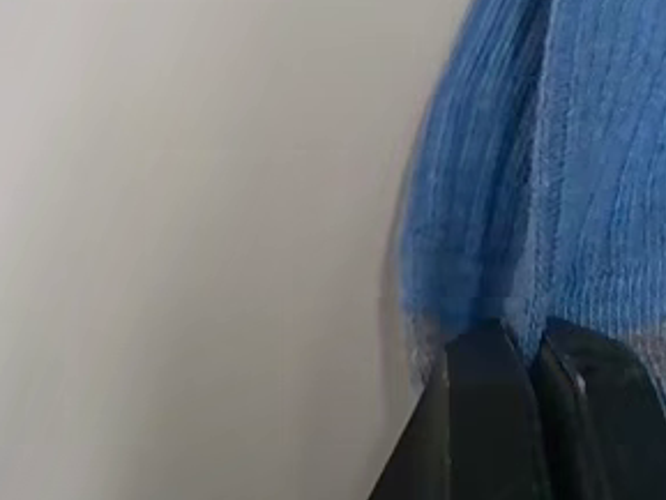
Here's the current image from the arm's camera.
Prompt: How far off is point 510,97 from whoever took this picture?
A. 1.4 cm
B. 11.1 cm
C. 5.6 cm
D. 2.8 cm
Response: B. 11.1 cm

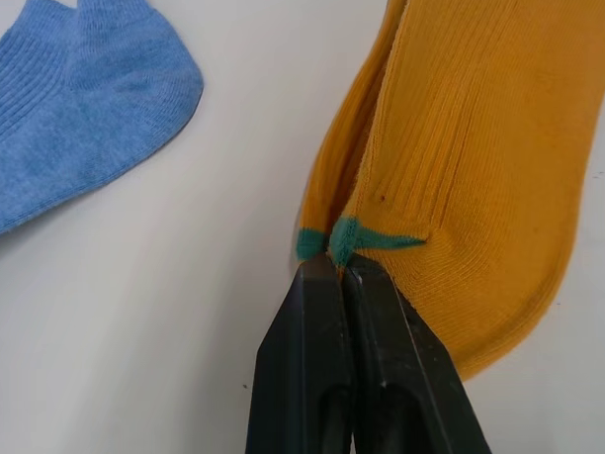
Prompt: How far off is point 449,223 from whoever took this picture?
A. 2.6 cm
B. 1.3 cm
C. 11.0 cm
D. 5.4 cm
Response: C. 11.0 cm

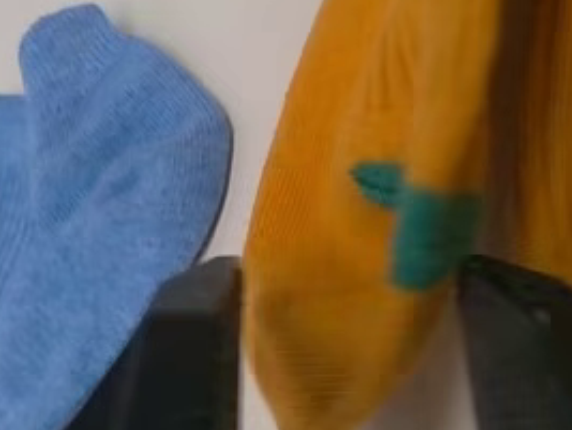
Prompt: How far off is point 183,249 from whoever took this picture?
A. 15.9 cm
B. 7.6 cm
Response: A. 15.9 cm

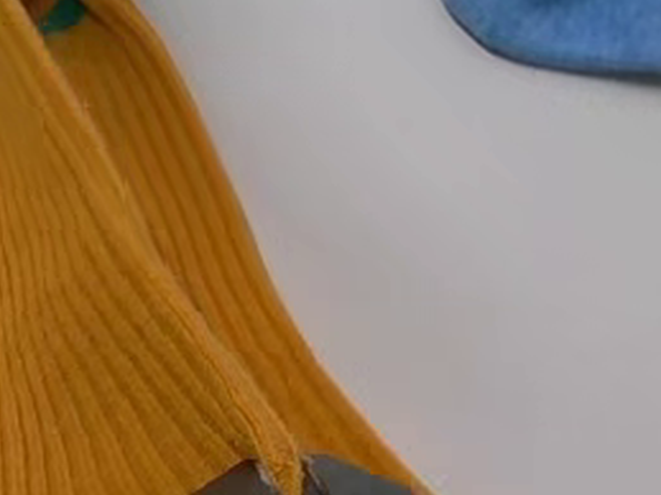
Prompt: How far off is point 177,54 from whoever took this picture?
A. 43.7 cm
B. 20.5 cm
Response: B. 20.5 cm

